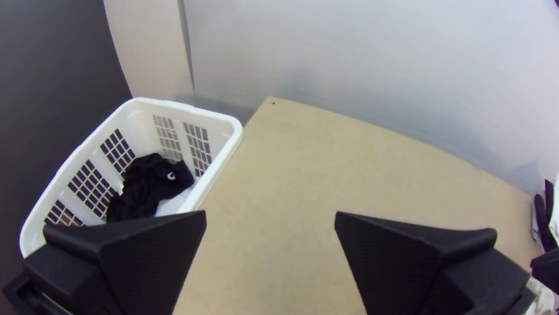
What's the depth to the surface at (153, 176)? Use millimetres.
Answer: 573 mm
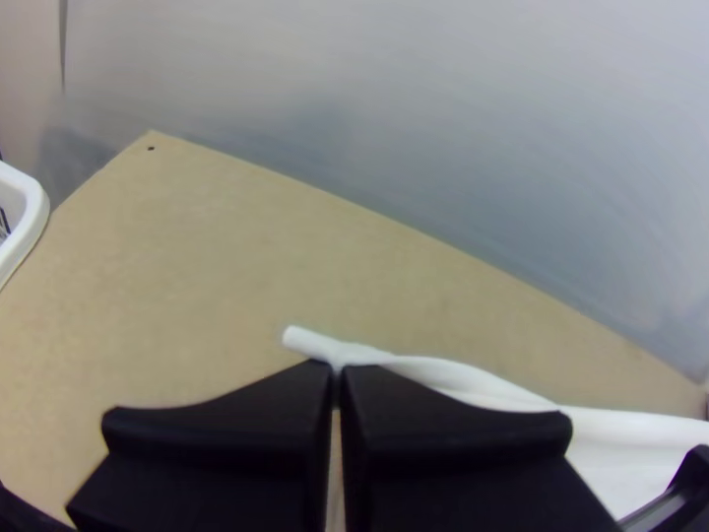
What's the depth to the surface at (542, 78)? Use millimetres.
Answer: 273 mm
